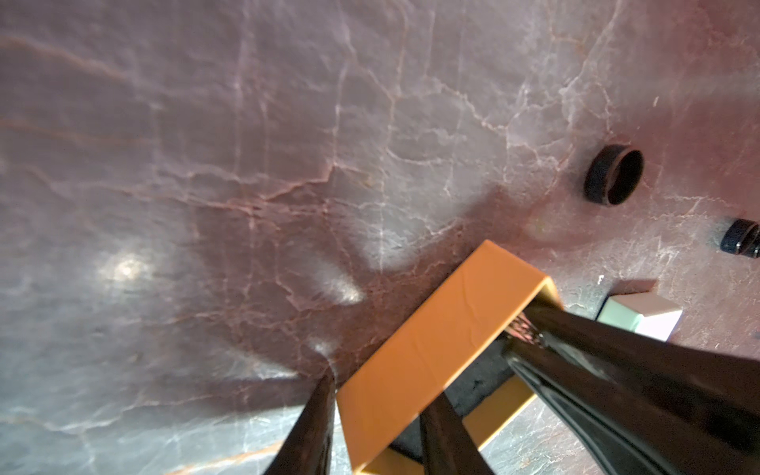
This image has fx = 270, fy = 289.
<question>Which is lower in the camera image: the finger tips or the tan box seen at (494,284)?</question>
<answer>The finger tips</answer>
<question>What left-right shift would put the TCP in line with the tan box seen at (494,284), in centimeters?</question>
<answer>Right: 4 centimeters</answer>
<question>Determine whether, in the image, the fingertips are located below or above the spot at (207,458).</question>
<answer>Above</answer>
